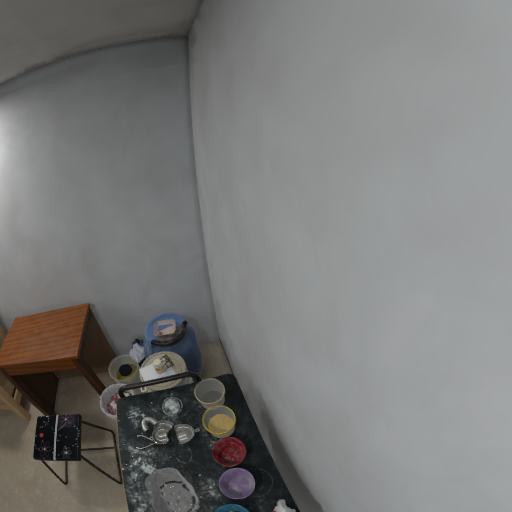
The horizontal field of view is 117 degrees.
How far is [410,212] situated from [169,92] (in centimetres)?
153.5

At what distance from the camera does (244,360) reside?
1.270 metres

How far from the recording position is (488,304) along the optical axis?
141 millimetres

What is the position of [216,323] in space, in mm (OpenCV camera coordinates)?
(-354, 605, 2181)

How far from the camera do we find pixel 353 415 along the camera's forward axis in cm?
36.1

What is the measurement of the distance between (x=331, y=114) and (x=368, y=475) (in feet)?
2.032

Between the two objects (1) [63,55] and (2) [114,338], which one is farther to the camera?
(2) [114,338]

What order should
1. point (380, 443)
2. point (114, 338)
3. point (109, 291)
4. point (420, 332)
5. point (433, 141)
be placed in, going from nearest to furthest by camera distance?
point (433, 141), point (420, 332), point (380, 443), point (109, 291), point (114, 338)

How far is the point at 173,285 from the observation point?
1.846 meters

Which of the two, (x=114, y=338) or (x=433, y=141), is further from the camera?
(x=114, y=338)

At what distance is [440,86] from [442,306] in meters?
0.198

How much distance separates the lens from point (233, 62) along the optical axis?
0.541 meters

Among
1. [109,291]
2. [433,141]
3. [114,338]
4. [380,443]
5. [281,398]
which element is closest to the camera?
[433,141]

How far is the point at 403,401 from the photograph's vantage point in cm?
24.6

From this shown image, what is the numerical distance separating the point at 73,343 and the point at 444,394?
5.626 ft

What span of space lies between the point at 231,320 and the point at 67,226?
1245mm

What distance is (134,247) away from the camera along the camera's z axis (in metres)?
1.597

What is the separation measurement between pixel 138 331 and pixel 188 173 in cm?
136.0

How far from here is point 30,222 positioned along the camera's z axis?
3.942 feet

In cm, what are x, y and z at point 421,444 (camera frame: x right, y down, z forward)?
(21.3, 24.3, 20.9)

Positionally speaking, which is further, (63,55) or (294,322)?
(63,55)

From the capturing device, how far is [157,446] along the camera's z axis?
0.742 metres

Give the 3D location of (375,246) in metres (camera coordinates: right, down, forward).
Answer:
(0.139, -0.011, 0.270)
